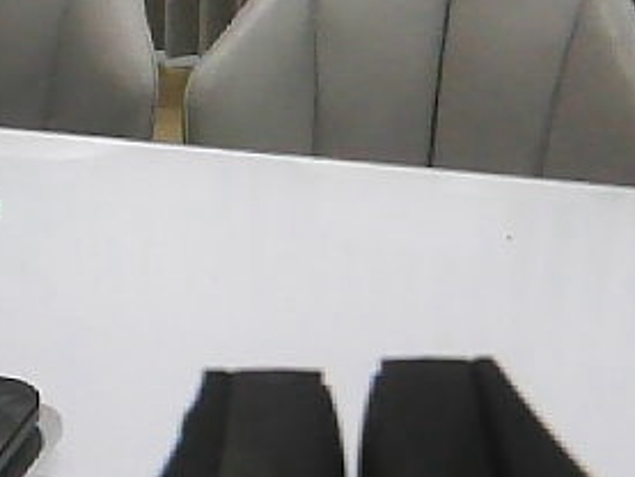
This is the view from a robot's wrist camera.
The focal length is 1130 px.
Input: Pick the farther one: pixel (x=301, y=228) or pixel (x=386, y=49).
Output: Pixel (x=386, y=49)
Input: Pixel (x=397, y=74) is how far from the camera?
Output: 1170 mm
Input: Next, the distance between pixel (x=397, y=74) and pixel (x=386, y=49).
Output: 29 mm
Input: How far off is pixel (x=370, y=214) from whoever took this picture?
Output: 791 mm
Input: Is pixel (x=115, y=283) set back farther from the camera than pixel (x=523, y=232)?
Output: No
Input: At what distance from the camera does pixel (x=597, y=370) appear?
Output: 598 mm
